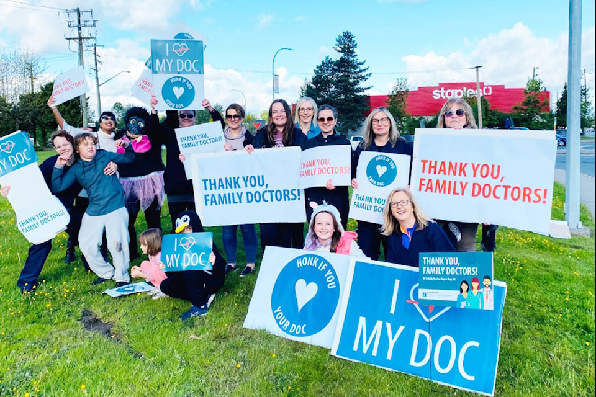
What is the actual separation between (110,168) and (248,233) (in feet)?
6.46

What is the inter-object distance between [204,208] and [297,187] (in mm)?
1196

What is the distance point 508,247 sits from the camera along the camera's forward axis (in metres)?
6.99

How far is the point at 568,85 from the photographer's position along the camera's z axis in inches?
337

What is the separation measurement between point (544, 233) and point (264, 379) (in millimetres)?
2845

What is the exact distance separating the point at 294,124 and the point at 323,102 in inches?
1870

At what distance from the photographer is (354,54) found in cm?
5559

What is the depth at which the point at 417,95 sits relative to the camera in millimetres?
46812

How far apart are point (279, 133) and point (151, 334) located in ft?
8.87

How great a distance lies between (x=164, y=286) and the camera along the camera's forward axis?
4426mm

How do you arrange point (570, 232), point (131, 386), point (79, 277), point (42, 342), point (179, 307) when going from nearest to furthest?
point (131, 386), point (42, 342), point (179, 307), point (79, 277), point (570, 232)

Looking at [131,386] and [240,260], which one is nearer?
[131,386]

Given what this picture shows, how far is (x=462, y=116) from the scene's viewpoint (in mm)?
4230

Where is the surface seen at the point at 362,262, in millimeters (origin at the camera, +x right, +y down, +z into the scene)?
(601, 589, 3754)

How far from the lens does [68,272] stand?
19.2 ft

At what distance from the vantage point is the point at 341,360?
351 cm

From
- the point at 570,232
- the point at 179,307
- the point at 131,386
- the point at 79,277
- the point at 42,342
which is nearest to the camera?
the point at 131,386

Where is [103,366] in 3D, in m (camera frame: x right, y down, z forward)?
(-1.67, 1.44, 3.48)

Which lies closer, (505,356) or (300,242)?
(505,356)

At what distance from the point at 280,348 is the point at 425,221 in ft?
5.86

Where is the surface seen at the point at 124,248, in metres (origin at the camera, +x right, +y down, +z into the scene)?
(-2.27, 0.65, 5.30)

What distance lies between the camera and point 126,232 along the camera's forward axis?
5.33 metres

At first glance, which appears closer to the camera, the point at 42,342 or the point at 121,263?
the point at 42,342
